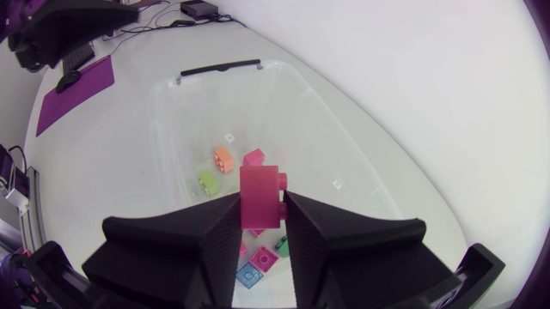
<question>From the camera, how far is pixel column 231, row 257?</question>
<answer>71 mm.</answer>
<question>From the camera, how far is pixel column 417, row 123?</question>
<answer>407 mm.</answer>
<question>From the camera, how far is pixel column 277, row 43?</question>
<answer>664 mm.</answer>
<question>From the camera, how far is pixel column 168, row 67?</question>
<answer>496 mm.</answer>
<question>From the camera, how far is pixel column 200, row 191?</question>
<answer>313 mm.</answer>
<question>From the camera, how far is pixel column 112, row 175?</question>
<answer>290 mm.</answer>
